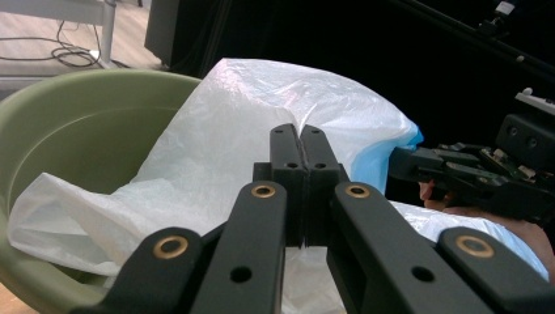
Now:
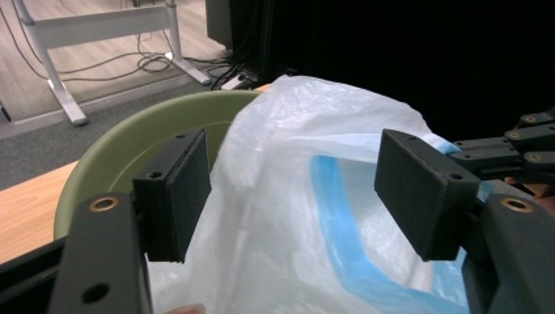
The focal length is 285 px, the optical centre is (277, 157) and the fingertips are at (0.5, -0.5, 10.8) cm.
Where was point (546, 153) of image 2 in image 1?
[459, 165]
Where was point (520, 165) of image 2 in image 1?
[442, 170]
